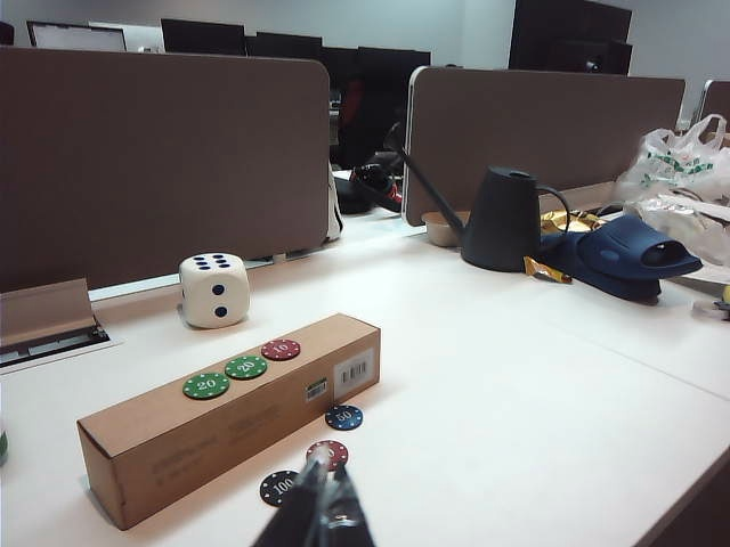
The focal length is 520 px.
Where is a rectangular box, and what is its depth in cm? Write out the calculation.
Position in the image: (229, 408)
Edge pixels: (90, 482), (364, 321)
Size in the image = √((364 - 90)² + (482 - 321)²) = 318 px
Actual size ≈ 29.4 cm
Depth = focal length × actual size / size in the image = 520 × 29.4 / 318 = 48.1 cm
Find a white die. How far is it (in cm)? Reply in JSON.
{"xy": [215, 291], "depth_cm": 68.2}
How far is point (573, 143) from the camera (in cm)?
130.5
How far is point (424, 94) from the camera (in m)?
1.012
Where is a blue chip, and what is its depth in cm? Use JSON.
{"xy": [343, 418], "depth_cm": 52.3}
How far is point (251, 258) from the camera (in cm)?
89.7
